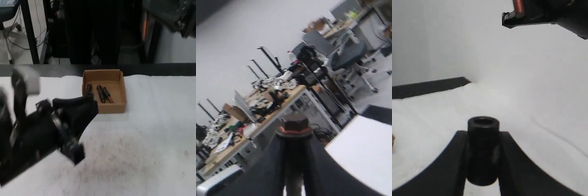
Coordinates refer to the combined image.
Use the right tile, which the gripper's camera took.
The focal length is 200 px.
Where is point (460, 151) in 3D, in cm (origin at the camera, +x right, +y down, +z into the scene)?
(-1.3, 2.4, 9.2)

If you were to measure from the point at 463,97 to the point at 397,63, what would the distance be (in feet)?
1.857

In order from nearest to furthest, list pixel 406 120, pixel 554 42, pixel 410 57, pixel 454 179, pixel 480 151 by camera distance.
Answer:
pixel 454 179
pixel 480 151
pixel 406 120
pixel 554 42
pixel 410 57

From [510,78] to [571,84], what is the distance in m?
0.199

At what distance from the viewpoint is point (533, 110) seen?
722 mm

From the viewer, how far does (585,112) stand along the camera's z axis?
642 millimetres

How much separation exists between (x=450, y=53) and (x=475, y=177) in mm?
787

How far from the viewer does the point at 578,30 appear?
10.65 inches

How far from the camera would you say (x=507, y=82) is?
73.5 cm

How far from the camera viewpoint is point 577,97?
0.639 m

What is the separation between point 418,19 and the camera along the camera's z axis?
90.4cm

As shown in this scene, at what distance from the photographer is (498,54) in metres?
0.723

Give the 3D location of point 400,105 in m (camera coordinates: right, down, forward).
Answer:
(-0.248, 0.022, 0.546)

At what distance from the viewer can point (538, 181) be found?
0.236ft

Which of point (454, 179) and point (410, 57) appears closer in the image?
point (454, 179)

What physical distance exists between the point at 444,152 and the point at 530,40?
0.617 m
